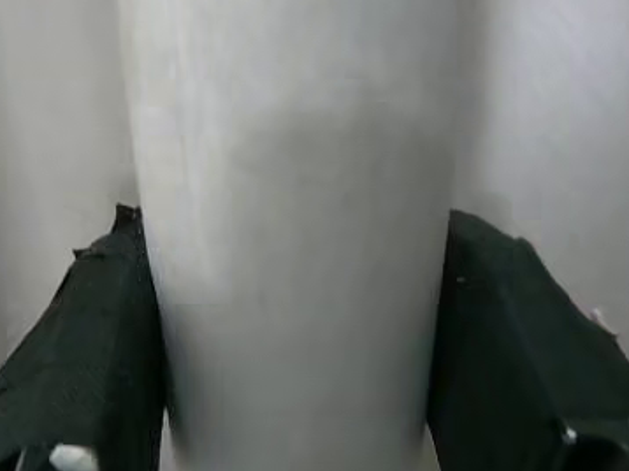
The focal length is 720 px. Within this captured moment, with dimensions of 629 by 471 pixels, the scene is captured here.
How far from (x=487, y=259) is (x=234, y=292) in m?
0.03

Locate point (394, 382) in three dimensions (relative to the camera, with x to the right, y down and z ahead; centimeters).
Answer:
(0.8, 1.5, 7.8)

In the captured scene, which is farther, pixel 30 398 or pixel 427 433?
pixel 427 433

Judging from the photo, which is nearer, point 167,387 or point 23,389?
point 23,389

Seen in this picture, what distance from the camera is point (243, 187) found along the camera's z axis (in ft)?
0.21

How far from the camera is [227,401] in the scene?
77mm

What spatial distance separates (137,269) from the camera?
0.249 ft

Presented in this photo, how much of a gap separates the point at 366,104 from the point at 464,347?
3.1 centimetres

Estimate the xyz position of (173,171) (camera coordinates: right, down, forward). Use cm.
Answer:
(-1.3, -0.6, 6.6)

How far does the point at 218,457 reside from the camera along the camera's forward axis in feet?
0.27

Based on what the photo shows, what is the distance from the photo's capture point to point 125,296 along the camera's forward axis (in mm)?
72

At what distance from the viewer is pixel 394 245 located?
6.8 centimetres

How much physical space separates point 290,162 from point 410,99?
0.01 metres

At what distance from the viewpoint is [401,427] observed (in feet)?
0.27

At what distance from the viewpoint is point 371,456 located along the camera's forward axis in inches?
3.17

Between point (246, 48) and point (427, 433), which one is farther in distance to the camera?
point (427, 433)

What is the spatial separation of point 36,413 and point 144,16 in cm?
3.6

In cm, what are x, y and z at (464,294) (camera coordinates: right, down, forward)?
(1.5, 0.6, 7.7)

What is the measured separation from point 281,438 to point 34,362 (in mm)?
27

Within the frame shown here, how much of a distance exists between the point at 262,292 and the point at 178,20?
0.086 feet

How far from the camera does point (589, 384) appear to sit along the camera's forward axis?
0.07 metres
